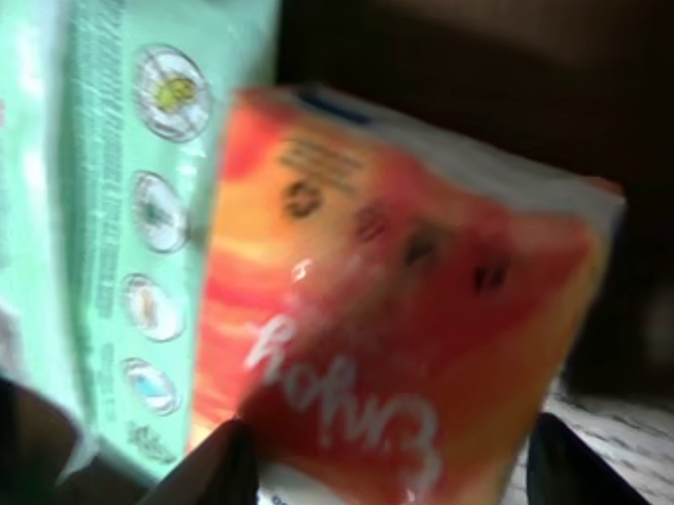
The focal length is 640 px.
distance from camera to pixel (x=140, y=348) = 11.8 centimetres
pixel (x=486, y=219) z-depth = 7.3 centimetres
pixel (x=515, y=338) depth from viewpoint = 7.4 centimetres
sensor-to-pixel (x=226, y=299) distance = 9.3 centimetres
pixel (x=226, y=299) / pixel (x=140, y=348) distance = 3.4 centimetres
